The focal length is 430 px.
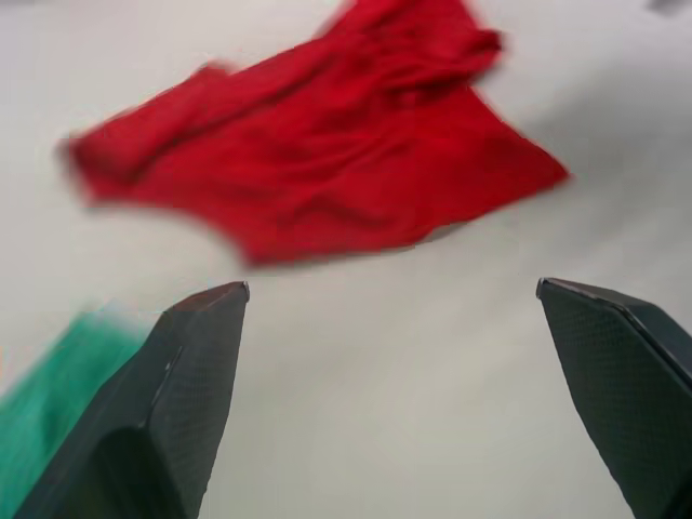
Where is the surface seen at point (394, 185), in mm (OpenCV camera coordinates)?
(33, -49, 286)

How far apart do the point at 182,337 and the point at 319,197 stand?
0.737 ft

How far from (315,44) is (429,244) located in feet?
0.770

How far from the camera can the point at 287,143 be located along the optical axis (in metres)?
0.319

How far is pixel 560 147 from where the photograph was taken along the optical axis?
28.8 cm

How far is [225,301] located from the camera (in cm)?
8.7

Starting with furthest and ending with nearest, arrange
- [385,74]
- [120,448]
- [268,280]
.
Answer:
[385,74]
[268,280]
[120,448]

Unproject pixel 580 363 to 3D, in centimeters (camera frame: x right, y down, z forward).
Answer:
(4.8, 2.1, 8.5)

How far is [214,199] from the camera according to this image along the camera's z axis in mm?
295

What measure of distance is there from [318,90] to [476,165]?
0.150 m

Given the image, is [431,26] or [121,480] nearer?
[121,480]

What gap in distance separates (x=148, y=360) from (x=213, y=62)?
0.412 m

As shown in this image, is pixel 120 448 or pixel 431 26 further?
pixel 431 26

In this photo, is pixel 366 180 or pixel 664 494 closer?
pixel 664 494

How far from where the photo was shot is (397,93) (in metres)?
0.343

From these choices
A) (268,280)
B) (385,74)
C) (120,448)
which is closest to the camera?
(120,448)

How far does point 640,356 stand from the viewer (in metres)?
0.067

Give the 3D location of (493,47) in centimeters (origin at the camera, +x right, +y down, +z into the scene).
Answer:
(12.9, -18.4, 36.6)

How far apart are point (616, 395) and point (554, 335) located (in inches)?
0.91

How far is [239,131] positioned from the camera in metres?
0.328

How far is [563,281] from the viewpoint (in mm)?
95

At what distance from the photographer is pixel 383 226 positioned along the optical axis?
26.6 centimetres

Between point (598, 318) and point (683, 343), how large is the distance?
0.047 feet
